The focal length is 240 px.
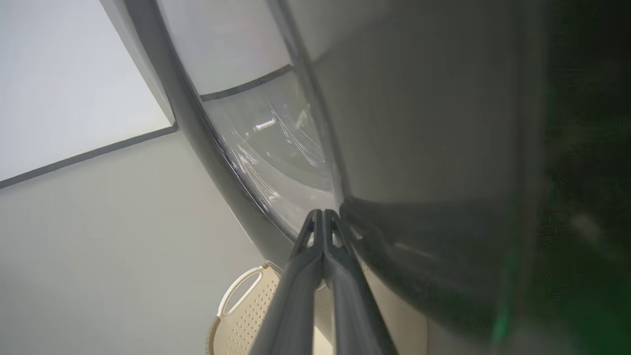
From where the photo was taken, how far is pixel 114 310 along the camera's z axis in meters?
0.709

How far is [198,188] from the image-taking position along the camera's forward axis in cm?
106.6

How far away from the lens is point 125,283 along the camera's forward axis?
781mm
